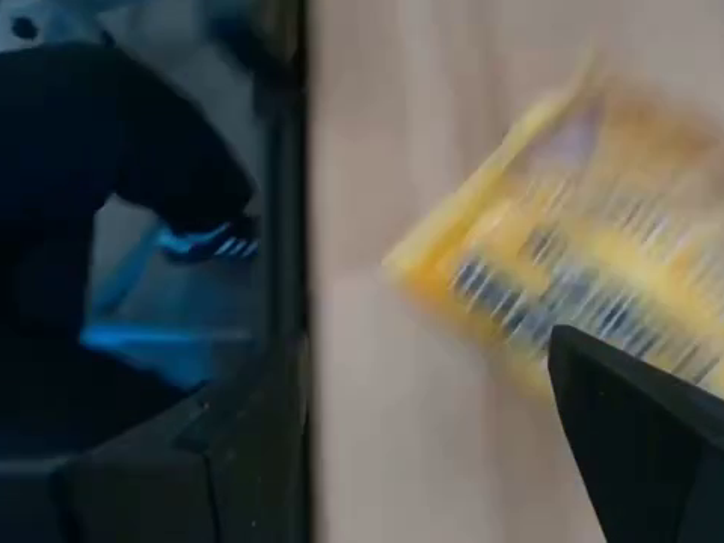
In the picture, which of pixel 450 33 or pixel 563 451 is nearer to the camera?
pixel 563 451

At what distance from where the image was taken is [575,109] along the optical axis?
204 millimetres

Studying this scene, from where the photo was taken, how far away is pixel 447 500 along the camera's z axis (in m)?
0.179

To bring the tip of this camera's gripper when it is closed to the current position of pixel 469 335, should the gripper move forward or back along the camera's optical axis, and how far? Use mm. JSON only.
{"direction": "forward", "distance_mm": 82}

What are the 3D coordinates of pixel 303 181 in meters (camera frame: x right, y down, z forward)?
(-0.027, -0.042, 0.233)

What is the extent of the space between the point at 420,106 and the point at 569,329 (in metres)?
0.153

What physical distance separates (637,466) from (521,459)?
0.109 metres

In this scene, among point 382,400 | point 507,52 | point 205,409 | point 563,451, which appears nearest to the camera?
point 205,409

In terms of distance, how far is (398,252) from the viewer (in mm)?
205

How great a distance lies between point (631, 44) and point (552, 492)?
0.185m

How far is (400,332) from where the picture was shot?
0.656 feet

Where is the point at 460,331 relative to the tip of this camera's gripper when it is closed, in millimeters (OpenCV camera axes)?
(24, 4, 82)

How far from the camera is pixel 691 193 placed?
182 mm

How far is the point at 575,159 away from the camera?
199mm

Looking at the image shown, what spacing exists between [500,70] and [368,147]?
0.068m

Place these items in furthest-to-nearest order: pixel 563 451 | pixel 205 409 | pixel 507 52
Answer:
1. pixel 507 52
2. pixel 563 451
3. pixel 205 409

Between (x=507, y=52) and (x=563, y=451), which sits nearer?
(x=563, y=451)

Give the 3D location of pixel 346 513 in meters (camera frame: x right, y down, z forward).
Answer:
(-0.006, 0.093, 0.188)

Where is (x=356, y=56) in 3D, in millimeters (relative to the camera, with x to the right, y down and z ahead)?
(-2, -106, 243)

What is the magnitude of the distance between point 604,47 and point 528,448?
171 mm

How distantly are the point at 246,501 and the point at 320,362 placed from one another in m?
0.144

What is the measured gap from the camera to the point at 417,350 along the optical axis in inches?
7.72

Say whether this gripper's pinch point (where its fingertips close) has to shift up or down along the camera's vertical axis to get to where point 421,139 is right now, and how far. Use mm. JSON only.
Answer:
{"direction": "up", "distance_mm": 78}

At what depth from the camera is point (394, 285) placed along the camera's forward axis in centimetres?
20.6

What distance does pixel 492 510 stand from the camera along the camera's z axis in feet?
0.569

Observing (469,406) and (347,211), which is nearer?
(469,406)

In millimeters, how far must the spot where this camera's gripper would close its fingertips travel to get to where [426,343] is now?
89
